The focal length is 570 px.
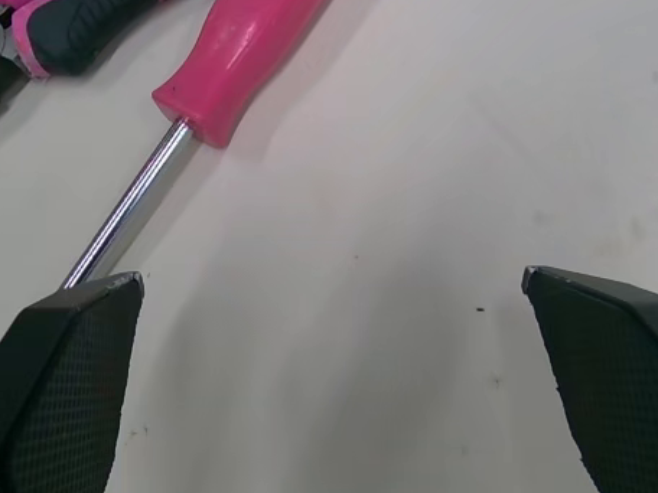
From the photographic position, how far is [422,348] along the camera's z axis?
118 millimetres

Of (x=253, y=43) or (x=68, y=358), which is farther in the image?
(x=253, y=43)

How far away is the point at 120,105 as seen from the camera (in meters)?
0.148

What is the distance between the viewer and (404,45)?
0.141 metres

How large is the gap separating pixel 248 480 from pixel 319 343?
3.1 cm

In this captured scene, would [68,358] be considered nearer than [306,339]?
Yes

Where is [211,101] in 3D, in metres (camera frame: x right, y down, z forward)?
(-0.027, -0.034, 0.129)

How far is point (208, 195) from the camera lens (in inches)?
5.34

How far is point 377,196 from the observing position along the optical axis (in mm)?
129

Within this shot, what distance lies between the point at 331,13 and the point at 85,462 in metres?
0.122

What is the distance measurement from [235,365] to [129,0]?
3.93 inches

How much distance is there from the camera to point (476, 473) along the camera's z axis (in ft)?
0.355

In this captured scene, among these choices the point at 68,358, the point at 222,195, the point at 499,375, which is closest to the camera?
the point at 68,358

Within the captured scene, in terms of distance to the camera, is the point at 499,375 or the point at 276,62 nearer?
the point at 499,375

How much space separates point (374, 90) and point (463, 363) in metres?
0.067

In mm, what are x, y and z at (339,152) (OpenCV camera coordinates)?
(2, -22, 134)

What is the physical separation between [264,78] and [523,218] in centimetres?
6.8

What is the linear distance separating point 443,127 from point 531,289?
0.046 m

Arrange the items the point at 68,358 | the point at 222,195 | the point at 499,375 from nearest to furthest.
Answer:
the point at 68,358 < the point at 499,375 < the point at 222,195

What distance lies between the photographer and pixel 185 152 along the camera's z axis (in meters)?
0.140

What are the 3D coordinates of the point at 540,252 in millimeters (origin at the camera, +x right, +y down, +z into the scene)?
(43, 1, 121)

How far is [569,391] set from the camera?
0.302 feet

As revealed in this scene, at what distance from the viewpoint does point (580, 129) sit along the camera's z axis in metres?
0.127
